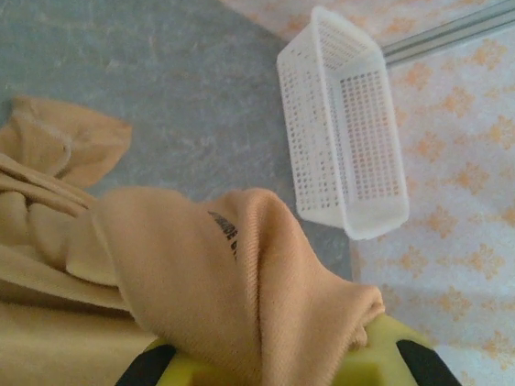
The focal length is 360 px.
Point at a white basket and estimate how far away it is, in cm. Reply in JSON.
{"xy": [347, 170], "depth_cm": 71.9}
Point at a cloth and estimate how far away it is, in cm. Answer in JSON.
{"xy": [222, 276], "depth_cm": 8.2}
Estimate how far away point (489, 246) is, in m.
0.605
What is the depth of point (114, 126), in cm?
35.7
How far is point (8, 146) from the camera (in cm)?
28.1
